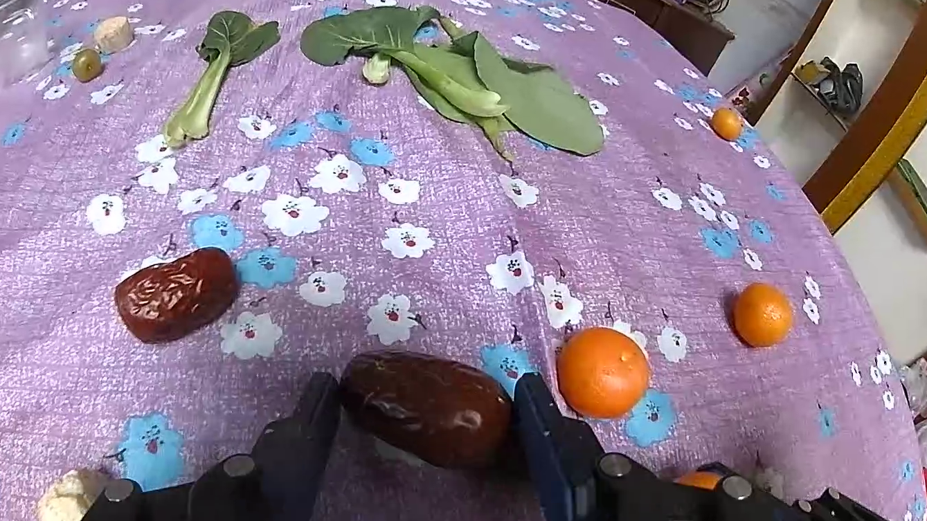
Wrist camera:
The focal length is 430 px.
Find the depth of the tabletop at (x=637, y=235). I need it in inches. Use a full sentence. The tabletop at (x=637, y=235) sits 8.2 in from the camera.
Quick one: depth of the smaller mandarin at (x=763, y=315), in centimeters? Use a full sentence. The distance from the camera to the smaller mandarin at (x=763, y=315) is 16.7 cm.
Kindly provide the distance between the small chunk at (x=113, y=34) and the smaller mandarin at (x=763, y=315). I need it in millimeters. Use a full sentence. In the real scene, the small chunk at (x=113, y=34) and the smaller mandarin at (x=763, y=315) are separated by 451 mm, point to point.
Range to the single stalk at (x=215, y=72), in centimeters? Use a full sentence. The range from the camera to the single stalk at (x=215, y=72) is 20.8 cm.
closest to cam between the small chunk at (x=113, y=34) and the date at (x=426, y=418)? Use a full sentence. From the camera's viewpoint, the closer of the small chunk at (x=113, y=34) and the date at (x=426, y=418) is the date.
